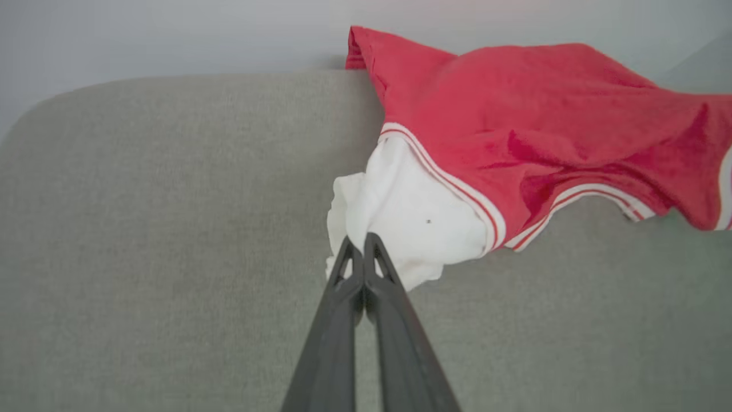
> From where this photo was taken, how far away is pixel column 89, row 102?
Its depth is about 265 mm.
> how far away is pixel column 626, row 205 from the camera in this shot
It's roughly 259 mm from the lens.
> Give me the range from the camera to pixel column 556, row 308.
Estimated at 220 mm.
